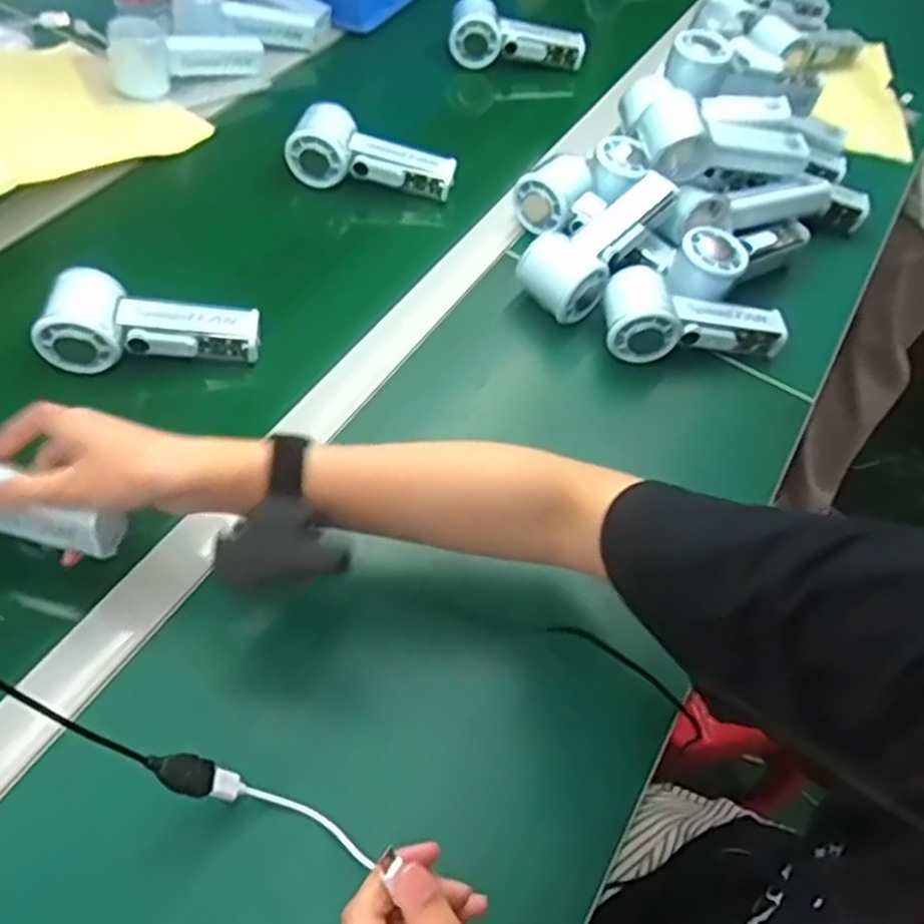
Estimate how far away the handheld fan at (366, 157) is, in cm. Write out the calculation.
Opposite edges: (293, 130), (446, 202)
True size ~ 15.9 cm
Apparent size = sqrt((446 - 293)**2 + (202 - 130)**2) = 169 px
Focal length ~ 780 px
Distance from the camera = focal length * true size / apparent size = 780 * 15.9 / 169 = 73.4 cm
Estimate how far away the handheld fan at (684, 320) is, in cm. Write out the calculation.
Opposite edges: (605, 319), (779, 311)
True size ~ 14.4 cm
Apparent size = sqrt((779 - 605)**2 + (319 - 311)**2) = 174 px
Distance from the camera = focal length * true size / apparent size = 780 * 14.4 / 174 = 64.6 cm
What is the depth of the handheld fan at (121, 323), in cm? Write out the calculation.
Opposite edges: (43, 308), (257, 360)
True size ~ 16.5 cm
Apparent size = sqrt((257 - 43)**2 + (360 - 308)**2) = 220 px
Distance from the camera = focal length * true size / apparent size = 780 * 16.5 / 220 = 58.5 cm
